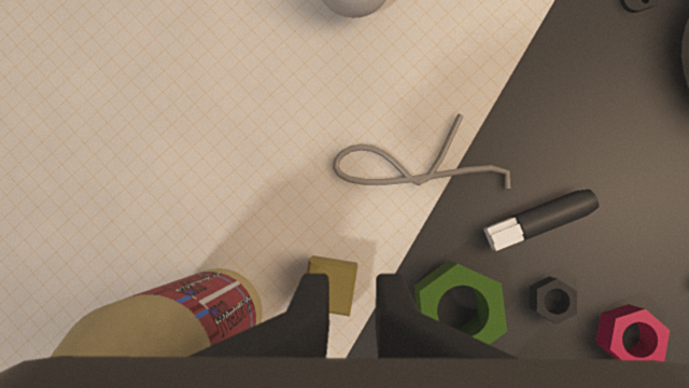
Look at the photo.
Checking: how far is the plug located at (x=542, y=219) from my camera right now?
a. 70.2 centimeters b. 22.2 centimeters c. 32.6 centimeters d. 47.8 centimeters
b
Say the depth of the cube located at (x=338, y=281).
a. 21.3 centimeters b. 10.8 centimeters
a
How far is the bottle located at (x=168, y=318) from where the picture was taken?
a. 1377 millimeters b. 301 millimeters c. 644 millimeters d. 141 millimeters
d
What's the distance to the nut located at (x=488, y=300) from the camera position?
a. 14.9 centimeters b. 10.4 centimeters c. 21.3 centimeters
c
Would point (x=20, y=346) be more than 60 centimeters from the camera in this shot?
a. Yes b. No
b
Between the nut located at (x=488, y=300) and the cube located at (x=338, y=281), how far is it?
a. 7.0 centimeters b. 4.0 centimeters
a
